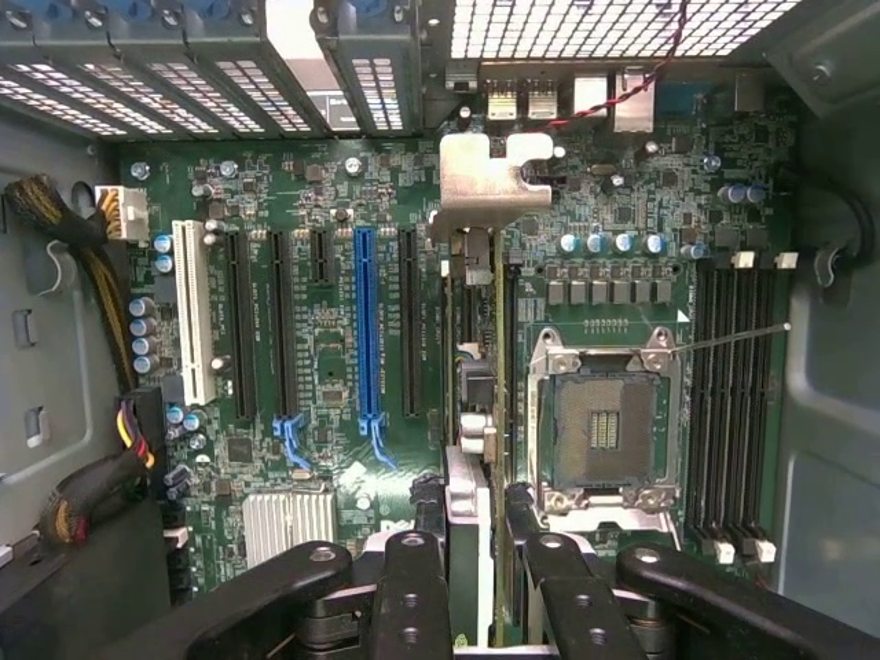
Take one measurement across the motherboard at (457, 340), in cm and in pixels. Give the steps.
Real size: about 30.9 cm
Opposite edges: (137, 355), (772, 326)
Size in pixels = sqrt((772 - 137)^2 + (355 - 326)^2) = 636 px
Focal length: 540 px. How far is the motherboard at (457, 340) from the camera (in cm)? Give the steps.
Depth = focal length * real size / size in pixels = 540 * 30.9 / 636 = 26.2 cm
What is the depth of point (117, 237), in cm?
23.2
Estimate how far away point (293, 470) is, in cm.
27.0
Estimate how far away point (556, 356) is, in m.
0.261
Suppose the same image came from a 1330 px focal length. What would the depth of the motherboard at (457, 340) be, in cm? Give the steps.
Depth = focal length * real size / size in pixels = 1330 * 30.9 / 636 = 64.6 cm
